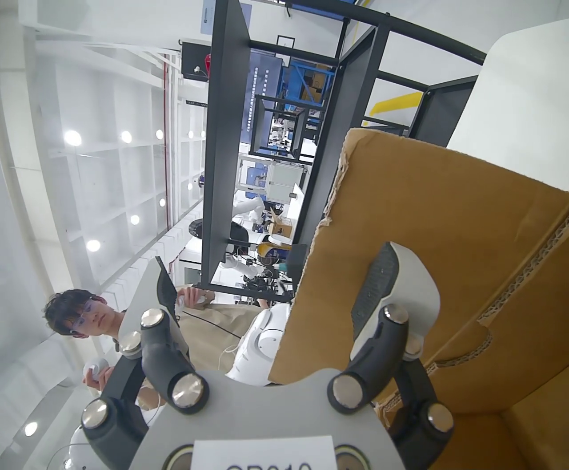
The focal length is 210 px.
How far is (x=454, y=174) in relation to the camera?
102 mm

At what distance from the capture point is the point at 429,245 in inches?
4.46

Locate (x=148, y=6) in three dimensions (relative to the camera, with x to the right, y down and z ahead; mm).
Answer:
(-1899, -3178, 2693)

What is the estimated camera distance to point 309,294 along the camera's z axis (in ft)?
0.45

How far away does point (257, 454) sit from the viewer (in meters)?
0.04

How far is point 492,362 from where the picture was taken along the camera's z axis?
15.4 cm

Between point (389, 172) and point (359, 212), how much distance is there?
25 millimetres

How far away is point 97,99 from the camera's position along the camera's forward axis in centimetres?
352.9

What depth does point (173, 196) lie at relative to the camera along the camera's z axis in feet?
17.14

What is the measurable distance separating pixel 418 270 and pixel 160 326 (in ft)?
0.32

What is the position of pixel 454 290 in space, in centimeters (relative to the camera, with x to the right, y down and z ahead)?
(10.8, 3.7, 13.1)

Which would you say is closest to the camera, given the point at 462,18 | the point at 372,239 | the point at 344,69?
the point at 372,239

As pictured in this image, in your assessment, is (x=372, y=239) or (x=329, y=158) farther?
(x=329, y=158)

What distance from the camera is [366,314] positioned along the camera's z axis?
0.277ft

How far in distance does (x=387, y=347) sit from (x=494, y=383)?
0.685 ft

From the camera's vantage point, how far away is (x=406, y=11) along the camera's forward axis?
1684 millimetres

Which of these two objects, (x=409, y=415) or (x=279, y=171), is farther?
(x=279, y=171)

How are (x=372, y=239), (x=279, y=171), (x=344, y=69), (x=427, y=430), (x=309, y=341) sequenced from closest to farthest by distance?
(x=427, y=430) < (x=372, y=239) < (x=309, y=341) < (x=344, y=69) < (x=279, y=171)

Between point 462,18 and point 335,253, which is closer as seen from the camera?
point 335,253

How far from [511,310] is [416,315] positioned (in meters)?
0.11

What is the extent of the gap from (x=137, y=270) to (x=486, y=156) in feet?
17.42

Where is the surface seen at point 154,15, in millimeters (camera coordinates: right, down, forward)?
(-1830, -3078, 2762)

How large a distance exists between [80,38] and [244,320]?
15.768 feet
